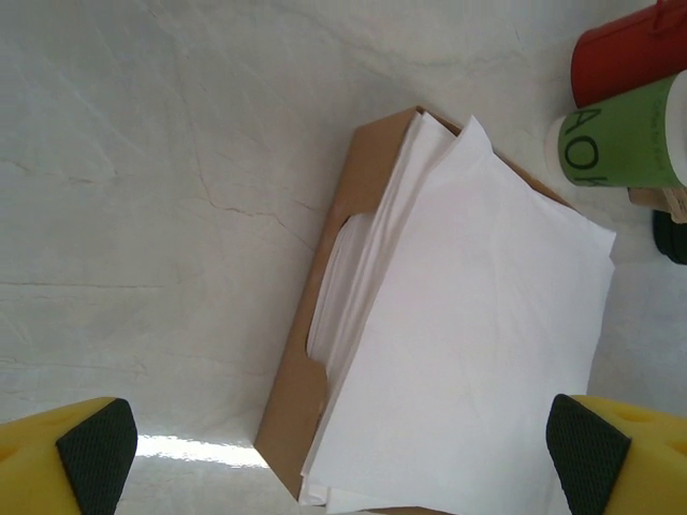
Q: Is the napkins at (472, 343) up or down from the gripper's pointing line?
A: down
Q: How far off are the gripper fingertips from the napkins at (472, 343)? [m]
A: 0.170
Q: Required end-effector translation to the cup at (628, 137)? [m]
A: 0.204 right / 0.020 up / 0.232 forward
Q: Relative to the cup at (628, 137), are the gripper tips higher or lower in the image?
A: lower
